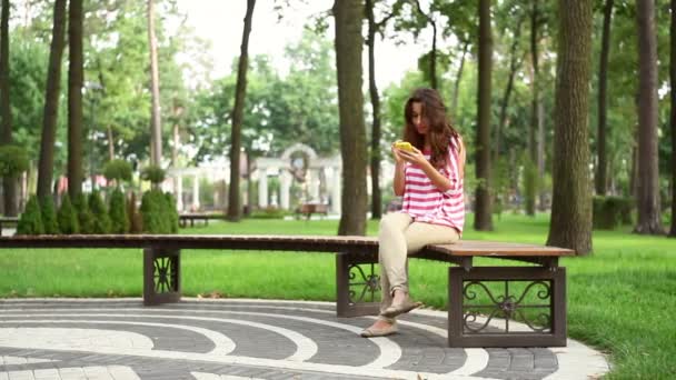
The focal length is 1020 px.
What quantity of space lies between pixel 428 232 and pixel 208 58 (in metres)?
65.5

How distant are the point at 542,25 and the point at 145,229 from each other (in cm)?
2420

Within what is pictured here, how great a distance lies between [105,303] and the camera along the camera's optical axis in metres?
10.5

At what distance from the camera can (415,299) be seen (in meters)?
10.2

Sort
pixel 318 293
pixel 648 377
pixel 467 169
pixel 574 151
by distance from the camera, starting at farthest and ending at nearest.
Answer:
pixel 467 169 → pixel 574 151 → pixel 318 293 → pixel 648 377

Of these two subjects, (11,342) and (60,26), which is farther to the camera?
(60,26)

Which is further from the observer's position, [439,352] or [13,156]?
[13,156]

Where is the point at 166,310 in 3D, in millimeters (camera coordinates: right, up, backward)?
(-1655, -1162, -9781)

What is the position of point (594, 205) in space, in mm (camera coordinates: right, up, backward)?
(7741, -453, -30672)

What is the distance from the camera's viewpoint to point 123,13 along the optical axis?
44.7 metres

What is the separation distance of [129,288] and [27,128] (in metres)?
40.5

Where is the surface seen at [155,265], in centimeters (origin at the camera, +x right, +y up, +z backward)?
(-204, -84, -1135)

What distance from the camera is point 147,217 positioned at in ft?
75.0

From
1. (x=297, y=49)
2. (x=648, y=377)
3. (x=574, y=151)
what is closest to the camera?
(x=648, y=377)

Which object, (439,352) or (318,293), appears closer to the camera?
(439,352)

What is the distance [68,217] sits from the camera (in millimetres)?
20062

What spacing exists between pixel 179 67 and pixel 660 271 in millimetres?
57192

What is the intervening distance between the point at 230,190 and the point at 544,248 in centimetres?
2733

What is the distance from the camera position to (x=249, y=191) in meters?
53.8

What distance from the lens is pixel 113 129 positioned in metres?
63.7

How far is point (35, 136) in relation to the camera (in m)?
49.9

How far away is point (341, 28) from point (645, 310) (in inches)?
405

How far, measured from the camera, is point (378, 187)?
124ft
